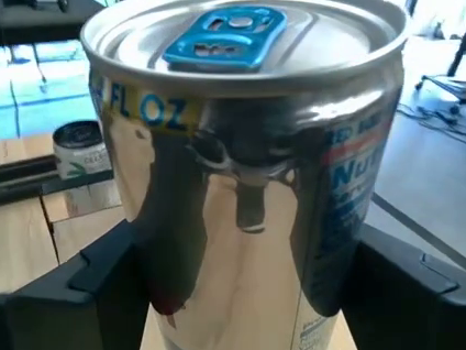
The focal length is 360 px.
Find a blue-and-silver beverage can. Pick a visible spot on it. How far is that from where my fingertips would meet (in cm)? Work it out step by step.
Where the fingertips would meet: pixel (249, 221), depth ≈ 10.9 cm
Blue-and-silver beverage can: pixel (240, 151), depth ≈ 5.4 cm
Ahead = object depth - fingertip depth = 5.4 - 10.9 = -5.5 cm
Right of the fingertips ≈ -0.7 cm
Down from the fingertips ≈ -2.0 cm
Total distance = √(ahead² + right² + down²) = √((-5.5)² + (-0.7)² + (-2.0)²) = 5.9 cm
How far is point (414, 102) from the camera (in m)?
2.981
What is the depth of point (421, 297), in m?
0.062
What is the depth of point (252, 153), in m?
0.054
